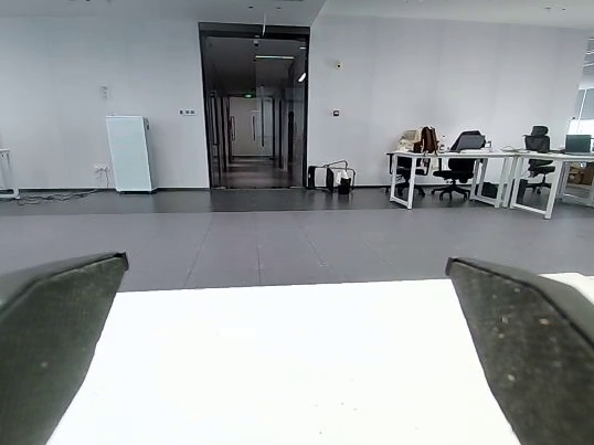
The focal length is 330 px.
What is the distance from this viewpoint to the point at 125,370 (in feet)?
0.914

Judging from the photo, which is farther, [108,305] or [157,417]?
[157,417]

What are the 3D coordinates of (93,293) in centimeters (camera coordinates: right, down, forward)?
(-5.0, 1.7, 8.1)

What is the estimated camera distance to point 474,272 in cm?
8.4

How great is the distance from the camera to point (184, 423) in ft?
0.748

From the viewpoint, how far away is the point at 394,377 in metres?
0.279

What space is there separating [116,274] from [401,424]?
0.228 m

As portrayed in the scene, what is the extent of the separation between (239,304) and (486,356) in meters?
0.343

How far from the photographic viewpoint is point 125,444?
21.0 centimetres

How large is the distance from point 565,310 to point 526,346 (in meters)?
0.011

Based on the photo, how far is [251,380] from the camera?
271 mm

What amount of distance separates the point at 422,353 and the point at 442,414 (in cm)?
7.5

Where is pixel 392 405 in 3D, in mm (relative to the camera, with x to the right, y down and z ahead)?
(72, 139, 248)

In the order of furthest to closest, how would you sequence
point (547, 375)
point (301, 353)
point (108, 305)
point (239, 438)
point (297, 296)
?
point (297, 296), point (301, 353), point (239, 438), point (108, 305), point (547, 375)

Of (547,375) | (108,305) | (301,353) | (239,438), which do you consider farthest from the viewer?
(301,353)

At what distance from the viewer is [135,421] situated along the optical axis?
0.228 meters

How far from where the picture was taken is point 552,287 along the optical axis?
0.066 meters

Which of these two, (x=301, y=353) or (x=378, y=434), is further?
(x=301, y=353)

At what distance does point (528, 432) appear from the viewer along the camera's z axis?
0.064 m

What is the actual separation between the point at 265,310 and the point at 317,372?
0.116 meters

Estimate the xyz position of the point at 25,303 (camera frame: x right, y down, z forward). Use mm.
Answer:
(-49, 15, 59)
